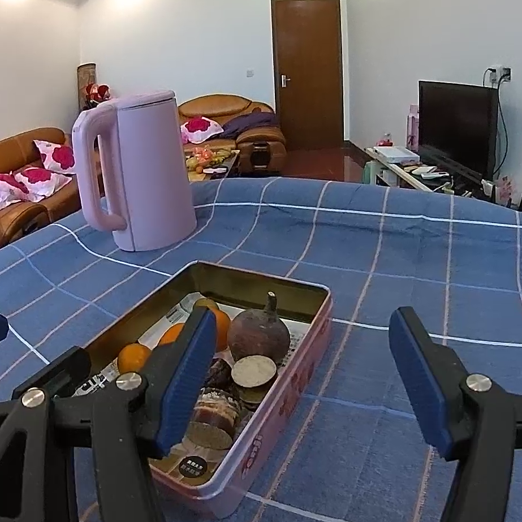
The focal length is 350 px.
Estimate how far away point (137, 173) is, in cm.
42.1
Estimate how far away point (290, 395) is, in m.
0.21
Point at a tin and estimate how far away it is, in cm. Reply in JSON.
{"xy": [275, 421], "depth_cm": 19.0}
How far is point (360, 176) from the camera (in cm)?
335.5
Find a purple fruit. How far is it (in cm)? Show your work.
Position in the image: (256, 331)
Edges: (227, 345), (285, 323)
Size in the image = sqrt((285 - 227)^2 + (345 - 323)^2) = 62 px
True size ≈ 4.7 cm
Depth = focal length * true size / size in the image = 350 * 4.7 / 62 = 26.5 cm
